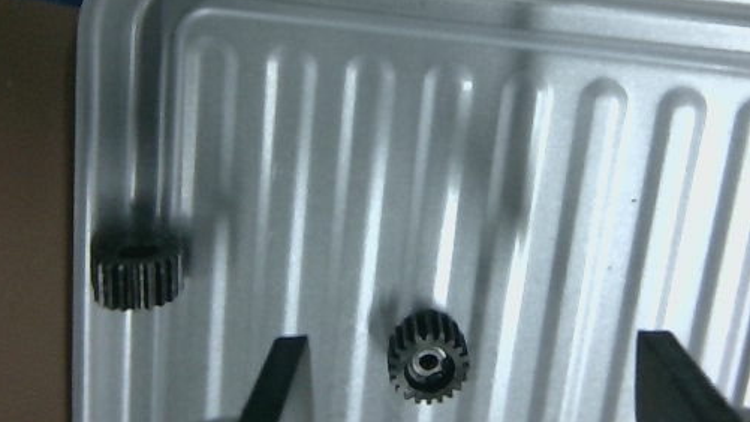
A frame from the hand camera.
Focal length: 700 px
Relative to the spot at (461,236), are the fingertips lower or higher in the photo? In the photo, the fingertips appear lower than the spot at (461,236).
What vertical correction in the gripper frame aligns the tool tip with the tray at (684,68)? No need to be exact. The TCP, moving up or down in the gripper frame to center on the tray at (684,68), needs to go 3 in up.
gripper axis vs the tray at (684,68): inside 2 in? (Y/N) N
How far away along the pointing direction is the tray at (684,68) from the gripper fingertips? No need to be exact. In the gripper's forward direction, the gap from the tips to the tray at (684,68) measures 1 in.
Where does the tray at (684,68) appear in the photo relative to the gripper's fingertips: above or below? In the photo, the tray at (684,68) is above the gripper's fingertips.
